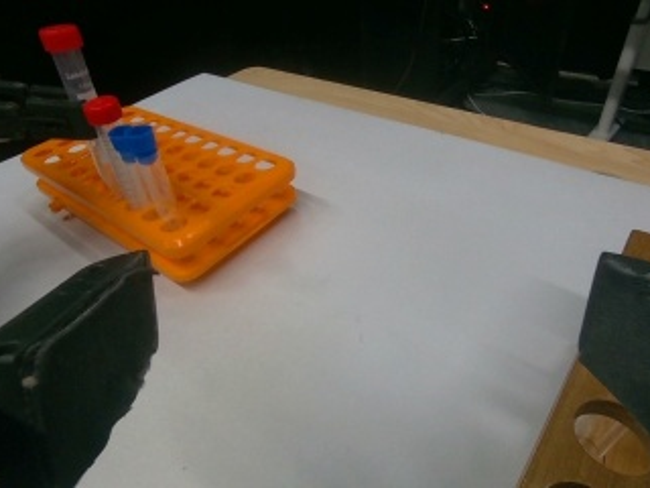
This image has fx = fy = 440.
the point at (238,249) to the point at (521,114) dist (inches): 67.8
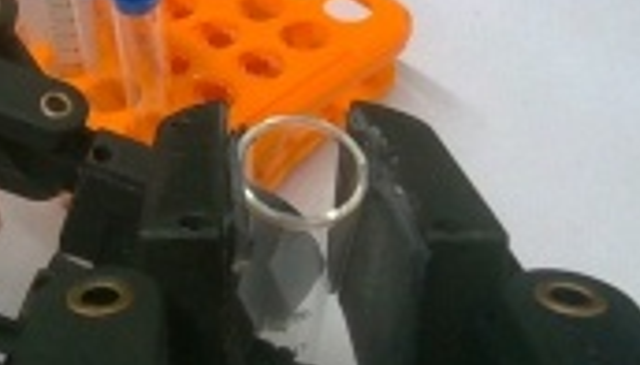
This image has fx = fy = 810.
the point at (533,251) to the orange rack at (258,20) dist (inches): 5.0
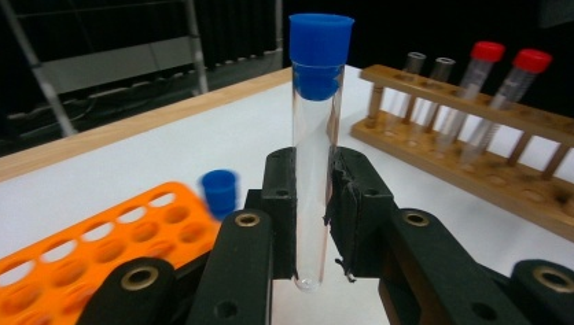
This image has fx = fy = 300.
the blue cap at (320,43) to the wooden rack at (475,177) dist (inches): 11.7
